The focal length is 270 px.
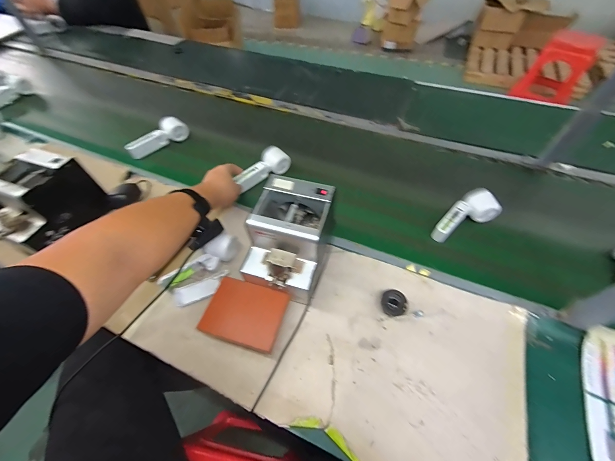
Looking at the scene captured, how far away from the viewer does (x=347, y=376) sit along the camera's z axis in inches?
17.24

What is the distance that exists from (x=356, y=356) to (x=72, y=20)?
8.618ft

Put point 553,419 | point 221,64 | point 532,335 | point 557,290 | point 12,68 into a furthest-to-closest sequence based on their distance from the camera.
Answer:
1. point 12,68
2. point 221,64
3. point 557,290
4. point 532,335
5. point 553,419

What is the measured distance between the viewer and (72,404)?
519 mm

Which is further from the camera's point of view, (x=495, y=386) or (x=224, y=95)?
(x=224, y=95)

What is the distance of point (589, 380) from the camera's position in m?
0.429

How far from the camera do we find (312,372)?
0.444 metres

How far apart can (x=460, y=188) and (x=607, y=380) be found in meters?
0.473

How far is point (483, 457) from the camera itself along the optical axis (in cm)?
38.1

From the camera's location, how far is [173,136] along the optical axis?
2.709 ft

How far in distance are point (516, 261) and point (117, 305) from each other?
731 millimetres

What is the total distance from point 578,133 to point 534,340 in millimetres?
543

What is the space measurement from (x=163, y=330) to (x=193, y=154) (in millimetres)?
572

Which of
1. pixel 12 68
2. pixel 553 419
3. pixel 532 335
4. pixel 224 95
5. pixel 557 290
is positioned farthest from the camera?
pixel 12 68

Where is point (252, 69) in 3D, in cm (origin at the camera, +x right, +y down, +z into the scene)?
(-27.5, -80.9, 135.7)

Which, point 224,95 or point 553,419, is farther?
point 224,95

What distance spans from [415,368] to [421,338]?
0.050 meters

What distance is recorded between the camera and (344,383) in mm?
432

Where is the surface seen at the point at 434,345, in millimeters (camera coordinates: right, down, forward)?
(218, 198, 463)

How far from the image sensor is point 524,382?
1.393 feet

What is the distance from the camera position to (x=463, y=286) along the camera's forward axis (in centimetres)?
51.8

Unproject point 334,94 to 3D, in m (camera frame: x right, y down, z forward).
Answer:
(0.106, -0.527, 1.048)

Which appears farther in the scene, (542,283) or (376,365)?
(542,283)
